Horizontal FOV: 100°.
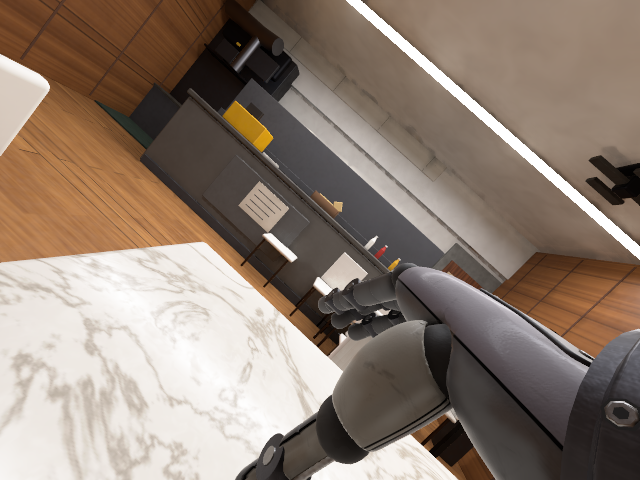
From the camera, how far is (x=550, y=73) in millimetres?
2227

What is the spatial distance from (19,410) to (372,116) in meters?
5.456

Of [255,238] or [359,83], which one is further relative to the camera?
[359,83]

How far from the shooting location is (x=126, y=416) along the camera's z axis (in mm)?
341

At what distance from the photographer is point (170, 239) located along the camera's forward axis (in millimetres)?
2428

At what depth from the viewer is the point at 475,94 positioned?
3.011 metres

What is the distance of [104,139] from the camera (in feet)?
10.383

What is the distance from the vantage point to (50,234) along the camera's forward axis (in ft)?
4.921

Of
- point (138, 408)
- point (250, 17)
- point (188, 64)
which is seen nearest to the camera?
point (138, 408)

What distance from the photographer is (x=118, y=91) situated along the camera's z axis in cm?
425.1

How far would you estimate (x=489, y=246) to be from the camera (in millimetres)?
4940

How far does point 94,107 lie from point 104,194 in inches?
103.45

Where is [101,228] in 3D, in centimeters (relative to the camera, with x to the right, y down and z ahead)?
(-149.9, -7.9, 185.6)

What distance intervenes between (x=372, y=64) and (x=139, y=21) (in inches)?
131.55

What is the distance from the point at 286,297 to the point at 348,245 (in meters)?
1.005

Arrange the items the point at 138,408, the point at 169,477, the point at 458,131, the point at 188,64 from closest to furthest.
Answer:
the point at 169,477, the point at 138,408, the point at 458,131, the point at 188,64

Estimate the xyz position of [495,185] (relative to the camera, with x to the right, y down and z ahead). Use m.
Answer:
(2.732, -0.848, 4.212)

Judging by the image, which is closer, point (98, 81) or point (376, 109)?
point (98, 81)

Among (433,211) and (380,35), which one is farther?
(433,211)

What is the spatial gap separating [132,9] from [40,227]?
3809 millimetres

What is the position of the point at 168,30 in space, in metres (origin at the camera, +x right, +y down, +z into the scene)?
(-2.339, -3.234, 4.177)

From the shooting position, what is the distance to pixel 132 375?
38.7 centimetres

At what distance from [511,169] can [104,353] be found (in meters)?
4.444
